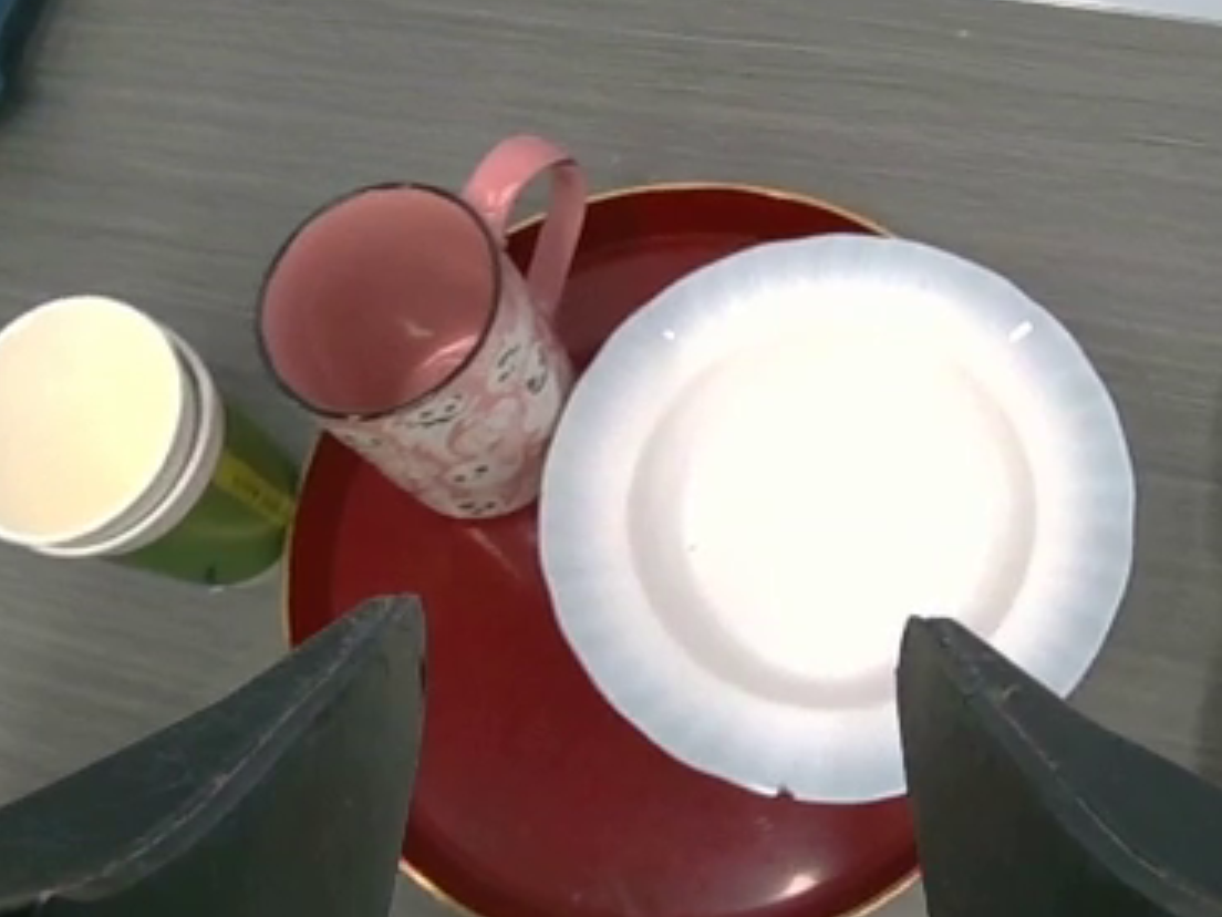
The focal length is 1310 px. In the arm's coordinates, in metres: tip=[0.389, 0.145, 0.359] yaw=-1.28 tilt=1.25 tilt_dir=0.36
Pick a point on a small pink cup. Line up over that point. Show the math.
Small pink cup: at (403, 327)
Going straight down, the gripper lands at: (849, 875)
Offset right in the image ≈ -0.143 m
Offset up in the image ≈ 0.179 m
Image right, in the arm's axes = (cos(yaw), sin(yaw)) = (cos(-1.28), sin(-1.28)) = (0.287, -0.958)
Image up, in the arm's axes = (-sin(yaw), cos(yaw)) = (0.958, 0.287)
Move = offset right * image right + offset up * image up = -0.143 * (0.287, -0.958) + 0.179 * (0.958, 0.287) = (0.130, 0.188) m
Goal = tip + move = (0.389, 0.145) + (0.130, 0.188) = (0.519, 0.333) m
Distance to move = sqrt(0.130^2 + 0.188^2) = 0.229 m
Lined up to begin with (within 0.02 m)? 0.229 >= 0.02, so no
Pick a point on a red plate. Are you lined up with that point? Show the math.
Red plate: at (559, 825)
Going straight down, the gripper lands at: (849, 875)
Offset right in the image ≈ -0.106 m
Offset up in the image ≈ 0.019 m
Image right, in the arm's axes = (cos(yaw), sin(yaw)) = (cos(-1.28), sin(-1.28)) = (0.287, -0.958)
Image up, in the arm's axes = (-sin(yaw), cos(yaw)) = (0.958, 0.287)
Move = offset right * image right + offset up * image up = -0.106 * (0.287, -0.958) + 0.019 * (0.958, 0.287) = (-0.012, 0.107) m
Goal = tip + move = (0.389, 0.145) + (-0.012, 0.107) = (0.377, 0.252) m
Distance to move = sqrt((-0.012)^2 + 0.107^2) = 0.108 m
Lined up (within 0.02 m)? 0.108 >= 0.02, so no
